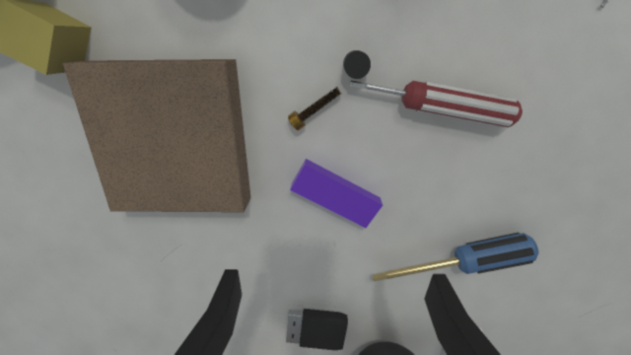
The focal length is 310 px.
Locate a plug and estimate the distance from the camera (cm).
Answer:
(316, 328), 25.5 cm

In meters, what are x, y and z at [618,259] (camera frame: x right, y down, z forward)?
(0.225, 0.061, 0.231)

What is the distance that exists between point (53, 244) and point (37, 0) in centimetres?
17.4

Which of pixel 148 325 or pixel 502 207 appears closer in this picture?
pixel 502 207

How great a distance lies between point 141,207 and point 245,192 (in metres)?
0.068

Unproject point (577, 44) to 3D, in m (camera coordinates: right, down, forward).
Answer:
(0.147, -0.074, 0.174)

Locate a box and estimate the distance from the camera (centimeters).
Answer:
(165, 133), 18.1 centimeters

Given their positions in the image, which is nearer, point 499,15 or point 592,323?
point 499,15

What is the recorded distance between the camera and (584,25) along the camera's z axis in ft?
0.558

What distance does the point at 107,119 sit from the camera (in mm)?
179

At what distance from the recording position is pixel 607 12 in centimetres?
16.7

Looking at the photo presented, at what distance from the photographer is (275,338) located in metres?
0.279

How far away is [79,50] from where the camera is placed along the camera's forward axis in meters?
0.179

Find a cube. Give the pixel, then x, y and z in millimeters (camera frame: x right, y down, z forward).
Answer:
[41,35], at (-138, -72, 157)

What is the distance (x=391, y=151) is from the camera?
0.203m

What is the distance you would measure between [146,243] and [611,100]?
1.073 ft

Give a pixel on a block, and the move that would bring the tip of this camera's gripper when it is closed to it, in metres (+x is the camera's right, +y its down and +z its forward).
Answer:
(335, 193), offset (0.006, -0.033, 0.079)

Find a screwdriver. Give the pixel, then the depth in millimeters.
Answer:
(455, 103), 173 millimeters

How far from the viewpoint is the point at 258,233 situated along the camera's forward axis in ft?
0.765

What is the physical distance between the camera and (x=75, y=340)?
0.950 ft

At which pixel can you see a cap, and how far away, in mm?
(357, 64), 170 mm

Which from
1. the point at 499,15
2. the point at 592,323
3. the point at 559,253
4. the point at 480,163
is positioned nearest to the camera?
the point at 499,15

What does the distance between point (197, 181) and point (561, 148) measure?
231 millimetres
